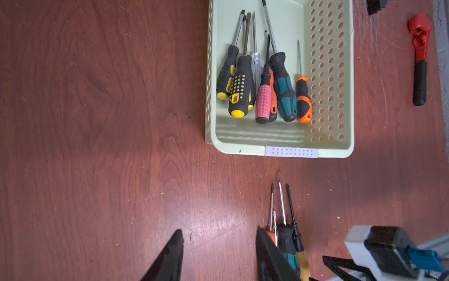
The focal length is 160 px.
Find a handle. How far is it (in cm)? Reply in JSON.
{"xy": [284, 91], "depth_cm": 26.1}
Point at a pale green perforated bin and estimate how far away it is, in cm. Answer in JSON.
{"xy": [315, 21], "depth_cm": 29.4}
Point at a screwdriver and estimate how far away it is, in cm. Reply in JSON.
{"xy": [303, 101], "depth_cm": 27.8}
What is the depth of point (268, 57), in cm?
28.2
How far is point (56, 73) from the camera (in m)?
0.201
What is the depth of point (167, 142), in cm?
23.3
